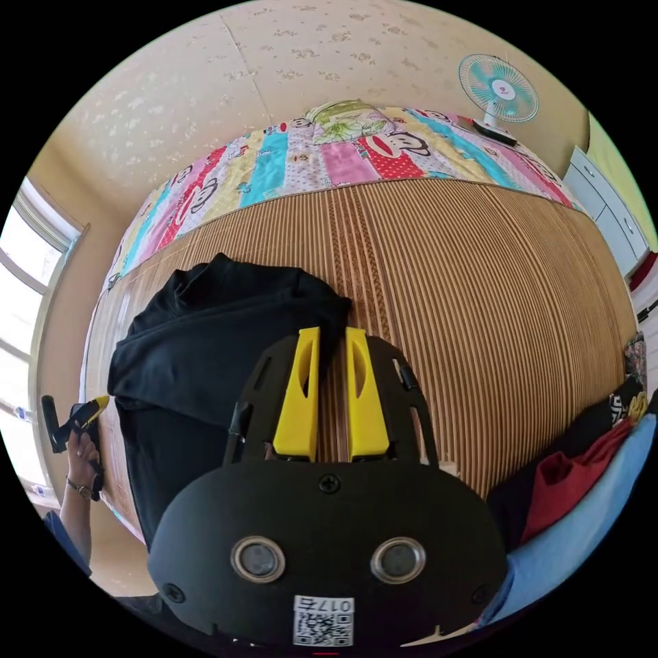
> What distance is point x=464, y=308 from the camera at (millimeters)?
258
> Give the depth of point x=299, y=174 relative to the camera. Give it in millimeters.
459
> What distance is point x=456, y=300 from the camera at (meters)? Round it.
0.26
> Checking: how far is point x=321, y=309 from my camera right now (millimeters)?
281
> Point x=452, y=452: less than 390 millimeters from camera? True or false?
true
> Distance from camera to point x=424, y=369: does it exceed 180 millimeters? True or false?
true
